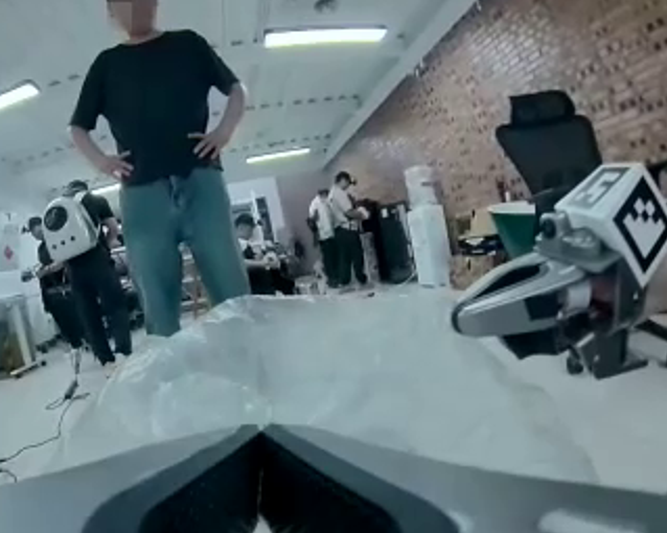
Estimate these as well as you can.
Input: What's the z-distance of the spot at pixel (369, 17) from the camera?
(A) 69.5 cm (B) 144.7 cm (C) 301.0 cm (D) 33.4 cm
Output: C
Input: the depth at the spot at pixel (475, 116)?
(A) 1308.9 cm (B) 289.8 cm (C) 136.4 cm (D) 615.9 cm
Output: B
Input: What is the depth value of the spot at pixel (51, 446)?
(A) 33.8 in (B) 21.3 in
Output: A
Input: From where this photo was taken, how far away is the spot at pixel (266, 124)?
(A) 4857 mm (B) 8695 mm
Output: A
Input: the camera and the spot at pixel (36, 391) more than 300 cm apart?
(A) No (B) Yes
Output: A
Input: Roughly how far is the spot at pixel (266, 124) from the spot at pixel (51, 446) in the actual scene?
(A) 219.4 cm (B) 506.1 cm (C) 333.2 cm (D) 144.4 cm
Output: B
